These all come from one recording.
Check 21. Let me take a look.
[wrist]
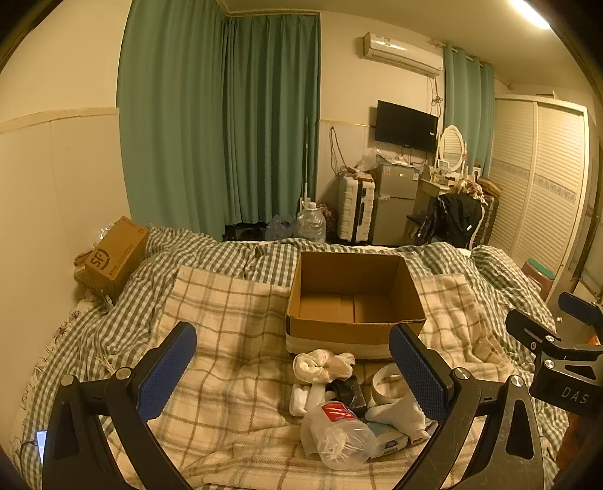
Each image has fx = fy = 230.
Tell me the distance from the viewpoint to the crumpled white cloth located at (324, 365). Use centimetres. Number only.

31.3

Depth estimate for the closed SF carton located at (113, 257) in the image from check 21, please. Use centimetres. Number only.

44.9

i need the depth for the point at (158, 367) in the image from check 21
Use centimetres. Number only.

6.8

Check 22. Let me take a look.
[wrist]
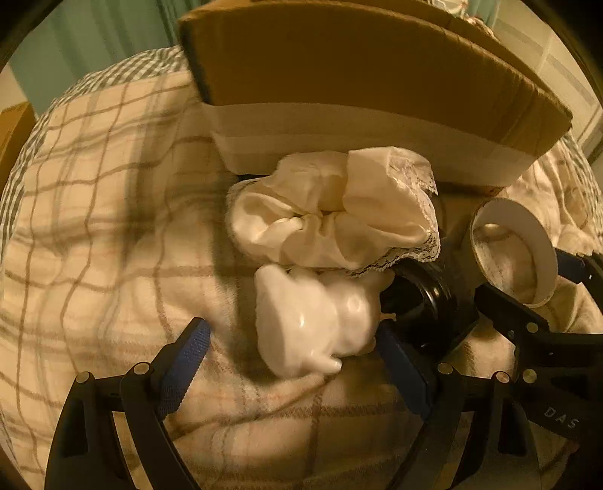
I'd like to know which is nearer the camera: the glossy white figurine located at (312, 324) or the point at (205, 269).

glossy white figurine located at (312, 324)

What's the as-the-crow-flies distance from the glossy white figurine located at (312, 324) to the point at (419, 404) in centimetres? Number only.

5.3

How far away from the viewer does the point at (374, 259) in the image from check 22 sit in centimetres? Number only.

9.1

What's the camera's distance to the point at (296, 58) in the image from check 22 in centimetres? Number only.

6.5

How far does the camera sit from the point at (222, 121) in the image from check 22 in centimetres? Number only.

9.5

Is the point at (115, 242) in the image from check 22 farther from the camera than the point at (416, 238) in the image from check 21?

no

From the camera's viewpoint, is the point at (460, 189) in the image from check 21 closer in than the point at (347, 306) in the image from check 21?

no

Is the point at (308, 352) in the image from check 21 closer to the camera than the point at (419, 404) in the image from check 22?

no

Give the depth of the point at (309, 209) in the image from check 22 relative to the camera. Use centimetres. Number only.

10.1

